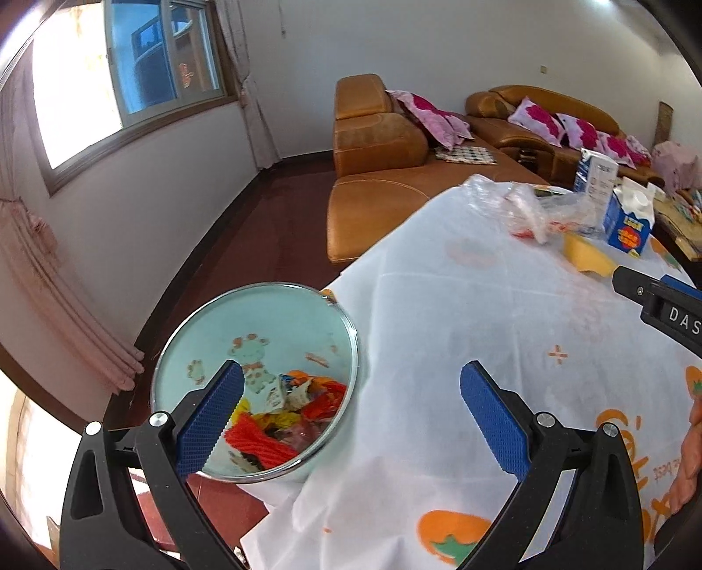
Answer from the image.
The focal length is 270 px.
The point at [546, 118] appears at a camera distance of 151 centimeters.
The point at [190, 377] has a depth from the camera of 28 centimeters.
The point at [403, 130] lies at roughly 107 centimeters from the camera.
